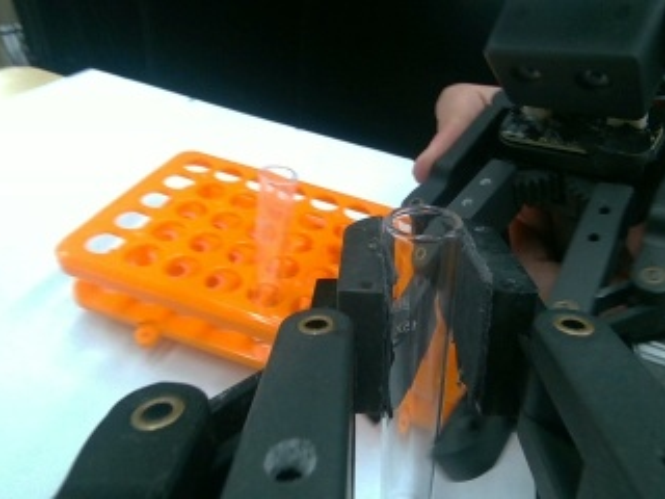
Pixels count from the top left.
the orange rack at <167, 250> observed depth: 24.2 centimeters
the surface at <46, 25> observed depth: 121.0 centimeters
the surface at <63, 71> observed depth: 127.7 centimeters
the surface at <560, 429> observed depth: 7.0 centimeters
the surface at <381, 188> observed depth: 39.3 centimeters
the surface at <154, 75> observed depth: 129.3 centimeters
